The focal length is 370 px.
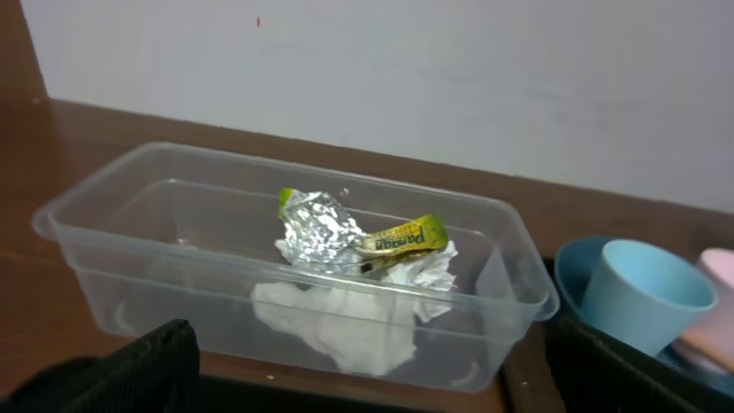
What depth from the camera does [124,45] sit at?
0.54 meters

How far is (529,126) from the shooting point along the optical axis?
22.47 inches

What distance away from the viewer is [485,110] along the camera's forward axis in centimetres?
56.2

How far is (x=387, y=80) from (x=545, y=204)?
29.4 centimetres

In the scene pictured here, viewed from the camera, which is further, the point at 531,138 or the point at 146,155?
the point at 531,138

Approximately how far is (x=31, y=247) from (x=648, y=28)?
745 millimetres

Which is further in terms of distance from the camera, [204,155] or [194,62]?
[194,62]

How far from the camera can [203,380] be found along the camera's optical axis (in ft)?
0.78

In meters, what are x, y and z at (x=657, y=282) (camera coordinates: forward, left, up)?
(0.298, -0.233, -0.061)

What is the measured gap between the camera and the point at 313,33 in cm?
51.9

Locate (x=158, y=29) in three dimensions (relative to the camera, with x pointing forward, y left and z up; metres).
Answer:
(0.527, 0.302, 0.255)

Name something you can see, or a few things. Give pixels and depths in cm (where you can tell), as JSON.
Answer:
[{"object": "clear tub", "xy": [116, 246]}, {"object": "foil wrapper", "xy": [315, 227], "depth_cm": 31.4}]

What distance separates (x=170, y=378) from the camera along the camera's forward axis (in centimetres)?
8.8

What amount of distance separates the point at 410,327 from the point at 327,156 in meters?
0.38

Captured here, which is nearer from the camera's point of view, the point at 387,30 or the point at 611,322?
the point at 611,322

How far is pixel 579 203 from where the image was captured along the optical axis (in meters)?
0.56

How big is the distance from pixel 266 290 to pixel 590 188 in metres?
0.59

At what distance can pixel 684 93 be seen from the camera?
0.53 metres
